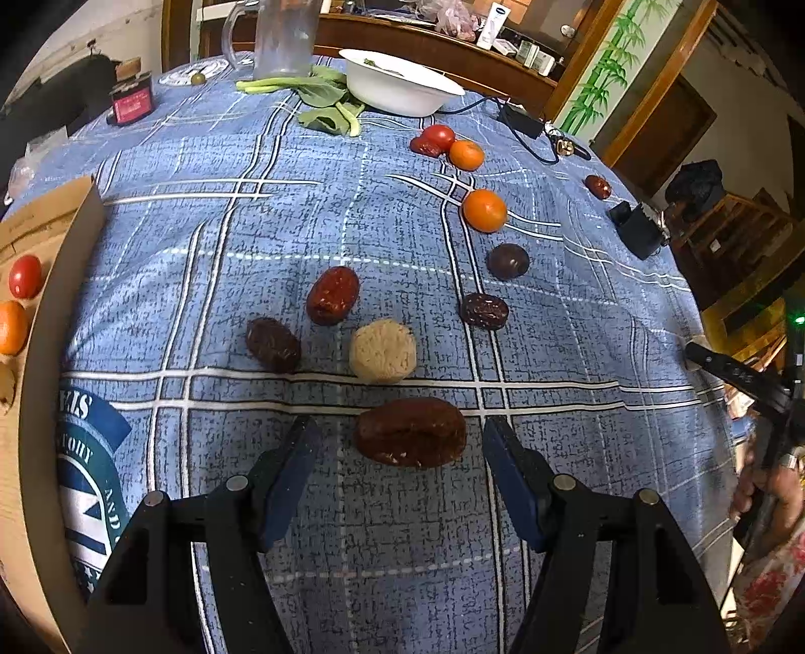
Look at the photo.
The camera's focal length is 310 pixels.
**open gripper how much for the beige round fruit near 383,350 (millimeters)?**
29 mm.

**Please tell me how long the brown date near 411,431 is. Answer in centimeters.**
4.6 cm.

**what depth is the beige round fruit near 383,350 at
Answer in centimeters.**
13.0 cm.

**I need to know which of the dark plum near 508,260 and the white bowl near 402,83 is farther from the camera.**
The white bowl.

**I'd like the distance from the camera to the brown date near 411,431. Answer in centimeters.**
11.6 cm.

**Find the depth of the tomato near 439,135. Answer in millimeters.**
244 mm.

